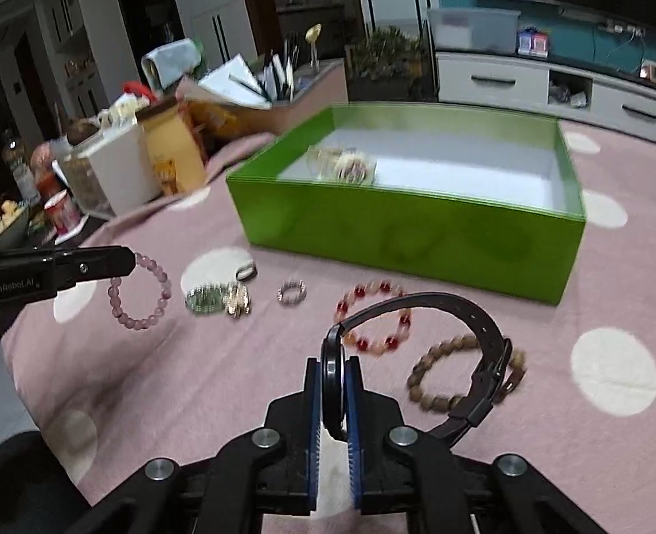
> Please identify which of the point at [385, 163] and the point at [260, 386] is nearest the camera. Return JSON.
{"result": "point at [260, 386]"}
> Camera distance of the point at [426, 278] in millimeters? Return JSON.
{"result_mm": 259}
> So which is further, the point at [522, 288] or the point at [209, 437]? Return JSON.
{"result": "point at [522, 288]"}
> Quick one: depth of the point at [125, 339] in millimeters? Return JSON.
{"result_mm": 265}
